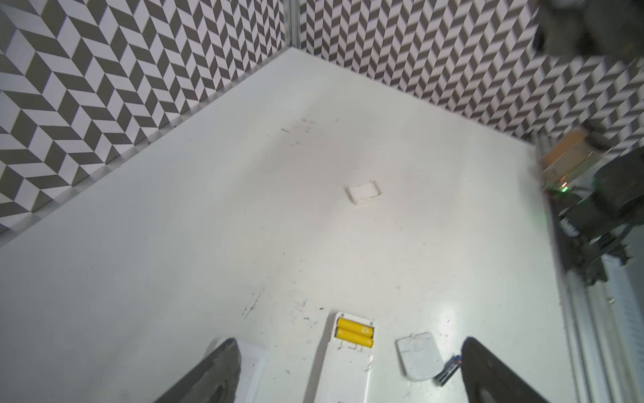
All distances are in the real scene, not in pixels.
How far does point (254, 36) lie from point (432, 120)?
45.4 cm

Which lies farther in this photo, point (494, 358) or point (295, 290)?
point (295, 290)

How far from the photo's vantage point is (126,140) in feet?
1.18

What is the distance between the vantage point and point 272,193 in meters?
0.36

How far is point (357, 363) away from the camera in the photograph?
0.25 m

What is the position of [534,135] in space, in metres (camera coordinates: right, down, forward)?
(0.499, -0.207, 0.597)

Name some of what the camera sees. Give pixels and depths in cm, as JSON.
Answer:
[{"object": "small white cover", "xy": [363, 193], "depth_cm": 38.6}]

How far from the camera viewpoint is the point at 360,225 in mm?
355

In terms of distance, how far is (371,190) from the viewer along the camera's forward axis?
393mm

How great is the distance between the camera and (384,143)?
1.534 feet

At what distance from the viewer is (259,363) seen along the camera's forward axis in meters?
0.23

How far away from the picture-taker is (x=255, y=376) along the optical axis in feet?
0.75

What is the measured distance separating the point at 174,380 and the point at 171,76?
1.413 ft

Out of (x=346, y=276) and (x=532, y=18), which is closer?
(x=346, y=276)

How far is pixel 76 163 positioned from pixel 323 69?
51.5 centimetres

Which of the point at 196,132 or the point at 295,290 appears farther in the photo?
the point at 196,132

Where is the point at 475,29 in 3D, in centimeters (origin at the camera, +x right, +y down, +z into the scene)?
(28.9, -39.2, 50.0)

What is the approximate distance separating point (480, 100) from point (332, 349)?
65.6cm
